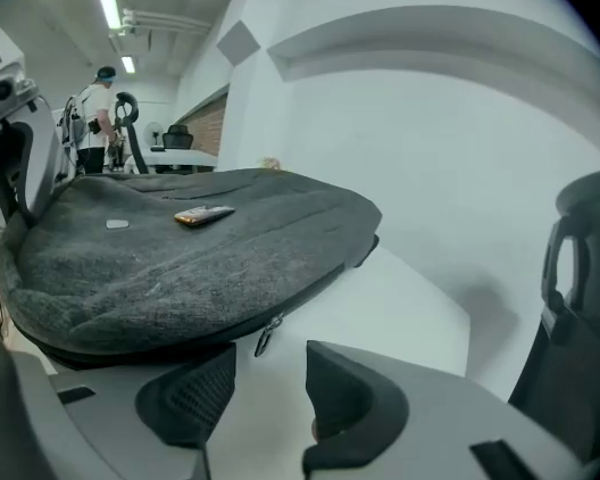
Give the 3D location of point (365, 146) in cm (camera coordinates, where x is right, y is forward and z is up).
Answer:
(24.5, 59.4, 34.4)

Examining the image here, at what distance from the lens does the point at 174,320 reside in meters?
0.065

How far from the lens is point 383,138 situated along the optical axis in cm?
54.2

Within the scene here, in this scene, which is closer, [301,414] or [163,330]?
[163,330]

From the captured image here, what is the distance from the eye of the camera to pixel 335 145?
68.2 centimetres

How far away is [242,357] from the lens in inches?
4.14

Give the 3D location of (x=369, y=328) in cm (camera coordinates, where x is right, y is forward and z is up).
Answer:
(7.9, 17.0, -9.4)

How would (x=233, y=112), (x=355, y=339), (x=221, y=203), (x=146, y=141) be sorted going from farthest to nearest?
(x=146, y=141) → (x=233, y=112) → (x=221, y=203) → (x=355, y=339)

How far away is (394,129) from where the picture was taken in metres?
0.508

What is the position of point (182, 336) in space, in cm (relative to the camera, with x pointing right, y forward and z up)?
(-5.7, 6.4, -4.7)

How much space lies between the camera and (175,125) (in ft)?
6.816

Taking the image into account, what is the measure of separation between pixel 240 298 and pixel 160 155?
177.6 centimetres

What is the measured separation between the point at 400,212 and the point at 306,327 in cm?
53.2

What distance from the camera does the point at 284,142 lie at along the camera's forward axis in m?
0.904

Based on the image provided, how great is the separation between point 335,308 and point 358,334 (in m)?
0.037

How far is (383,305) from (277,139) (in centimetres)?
101.8

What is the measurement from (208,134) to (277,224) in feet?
8.117

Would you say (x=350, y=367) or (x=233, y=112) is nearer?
(x=350, y=367)

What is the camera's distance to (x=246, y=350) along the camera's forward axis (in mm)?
112

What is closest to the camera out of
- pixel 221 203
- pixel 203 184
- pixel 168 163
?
pixel 221 203

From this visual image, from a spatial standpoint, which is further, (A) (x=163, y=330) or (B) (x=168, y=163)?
(B) (x=168, y=163)

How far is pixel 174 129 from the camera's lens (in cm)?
207.8

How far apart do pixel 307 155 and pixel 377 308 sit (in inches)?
30.56
